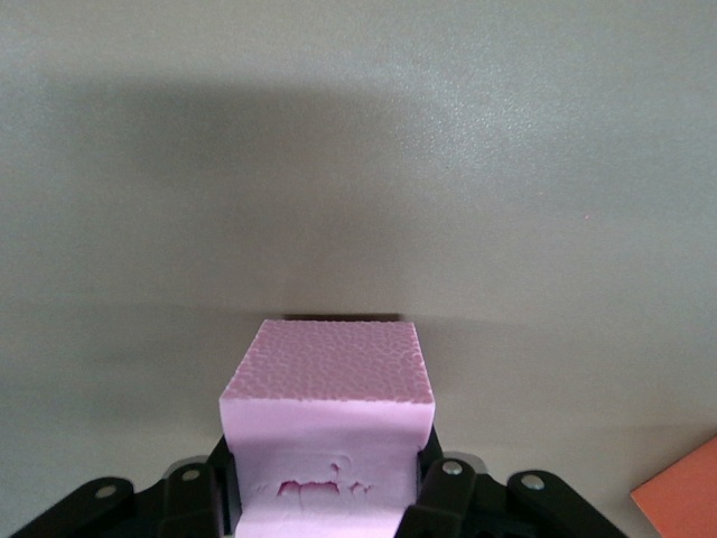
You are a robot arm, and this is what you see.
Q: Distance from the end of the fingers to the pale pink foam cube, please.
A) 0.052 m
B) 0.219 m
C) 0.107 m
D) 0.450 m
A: A
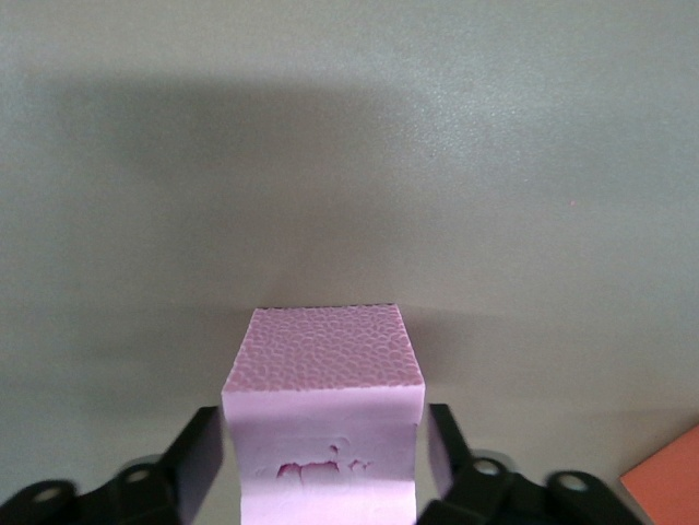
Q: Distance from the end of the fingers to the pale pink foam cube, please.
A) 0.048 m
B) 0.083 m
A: A
